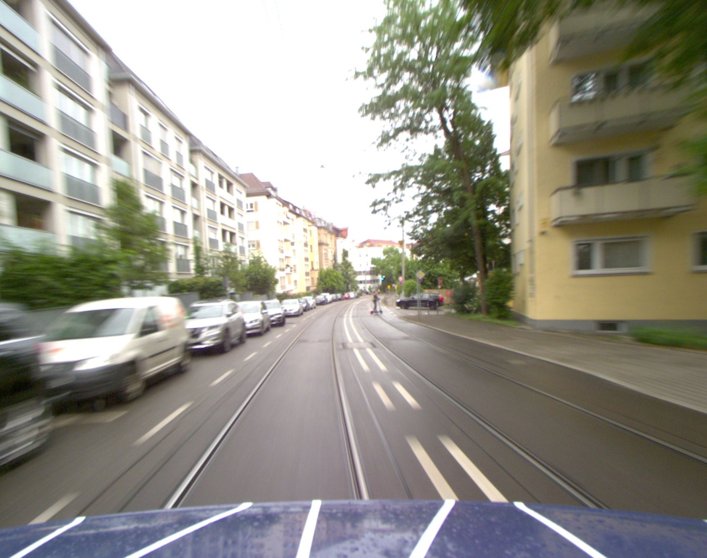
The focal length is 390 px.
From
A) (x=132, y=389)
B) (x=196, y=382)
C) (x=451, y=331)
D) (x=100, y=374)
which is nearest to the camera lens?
(x=100, y=374)

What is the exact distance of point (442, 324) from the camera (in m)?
21.8

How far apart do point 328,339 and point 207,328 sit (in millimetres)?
6065

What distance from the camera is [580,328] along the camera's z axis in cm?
1519

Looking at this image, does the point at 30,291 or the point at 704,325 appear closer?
the point at 30,291

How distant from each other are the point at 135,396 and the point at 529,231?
55.3 ft

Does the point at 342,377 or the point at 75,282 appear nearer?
the point at 342,377

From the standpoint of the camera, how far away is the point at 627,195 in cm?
1360

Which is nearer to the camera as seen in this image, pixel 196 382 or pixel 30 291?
pixel 196 382

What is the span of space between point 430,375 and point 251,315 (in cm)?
1101

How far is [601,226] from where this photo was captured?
1485 centimetres

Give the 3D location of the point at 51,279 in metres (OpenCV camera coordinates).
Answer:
(-9.80, 0.01, 11.89)

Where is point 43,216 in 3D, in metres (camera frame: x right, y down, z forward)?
(-13.30, -2.65, 15.80)

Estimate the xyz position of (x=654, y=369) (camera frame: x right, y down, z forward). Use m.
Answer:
(6.25, 1.94, 8.84)

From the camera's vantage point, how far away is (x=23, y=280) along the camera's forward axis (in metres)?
11.8

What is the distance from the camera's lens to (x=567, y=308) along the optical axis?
15306 millimetres

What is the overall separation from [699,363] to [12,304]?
1877cm

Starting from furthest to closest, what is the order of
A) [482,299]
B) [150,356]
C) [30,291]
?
1. [482,299]
2. [30,291]
3. [150,356]

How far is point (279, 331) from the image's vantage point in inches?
811

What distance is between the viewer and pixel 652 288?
14559mm

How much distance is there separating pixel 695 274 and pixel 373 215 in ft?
48.5

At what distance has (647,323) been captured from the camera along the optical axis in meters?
14.6

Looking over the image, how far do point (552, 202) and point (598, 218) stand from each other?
6.24 feet
